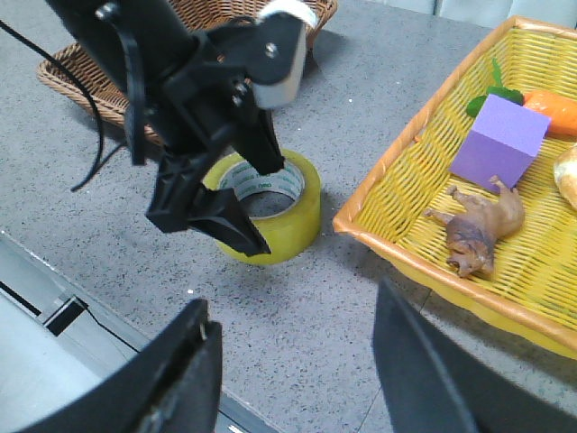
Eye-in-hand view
1. For point (169, 380) and point (364, 107), which is farther from the camera?
point (364, 107)
2. Which of point (363, 207) and point (318, 52) is the camera farther from?
point (318, 52)
3. Is distance camera to point (360, 190) smaller than 70 cm? (yes/no)
yes
4. Report the depth value at point (244, 418).
33.6 cm
5. Please tell me the depth of point (104, 82) as seen from the camera.
59.2 cm
